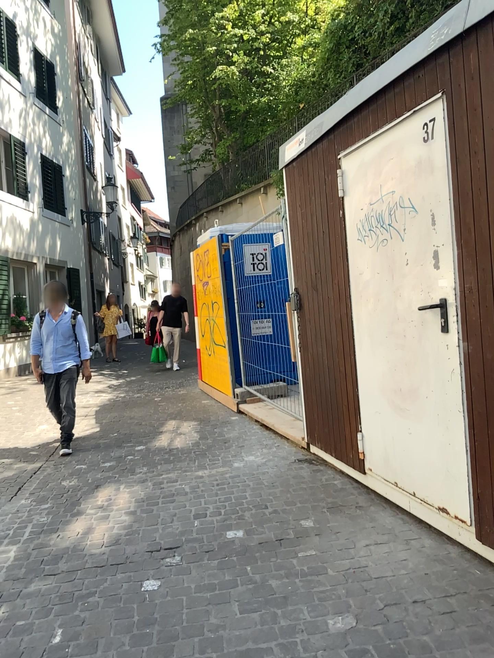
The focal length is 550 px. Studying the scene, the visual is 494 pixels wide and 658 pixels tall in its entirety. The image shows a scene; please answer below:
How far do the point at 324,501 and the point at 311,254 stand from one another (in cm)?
167

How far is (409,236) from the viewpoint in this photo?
2803mm

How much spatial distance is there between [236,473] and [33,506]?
57.8 inches

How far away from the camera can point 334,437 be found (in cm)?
393

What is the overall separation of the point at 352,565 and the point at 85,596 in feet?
4.19

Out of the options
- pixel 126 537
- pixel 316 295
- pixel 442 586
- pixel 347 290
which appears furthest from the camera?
pixel 316 295

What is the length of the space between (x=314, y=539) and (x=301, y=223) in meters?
2.23

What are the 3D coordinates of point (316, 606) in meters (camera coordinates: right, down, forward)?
(0.29, 1.19, 2.34)

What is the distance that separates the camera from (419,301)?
2771 mm

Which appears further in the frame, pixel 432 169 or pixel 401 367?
pixel 401 367

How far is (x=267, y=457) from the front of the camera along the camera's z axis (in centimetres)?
453

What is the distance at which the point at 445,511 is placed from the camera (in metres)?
2.76

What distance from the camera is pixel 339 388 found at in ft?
12.4

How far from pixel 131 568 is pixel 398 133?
261cm

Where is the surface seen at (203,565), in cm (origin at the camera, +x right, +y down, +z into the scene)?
(-23, 120, 278)

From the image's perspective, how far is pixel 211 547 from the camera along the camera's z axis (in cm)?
297

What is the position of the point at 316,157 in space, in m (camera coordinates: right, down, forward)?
(0.47, -1.17, 3.78)

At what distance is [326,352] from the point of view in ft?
12.6

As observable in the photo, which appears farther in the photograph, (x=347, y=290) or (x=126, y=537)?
(x=347, y=290)

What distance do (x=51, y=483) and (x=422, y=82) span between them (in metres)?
3.81

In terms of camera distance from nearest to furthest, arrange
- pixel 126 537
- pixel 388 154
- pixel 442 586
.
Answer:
pixel 442 586, pixel 388 154, pixel 126 537

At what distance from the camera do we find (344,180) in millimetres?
3420

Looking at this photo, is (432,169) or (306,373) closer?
(432,169)
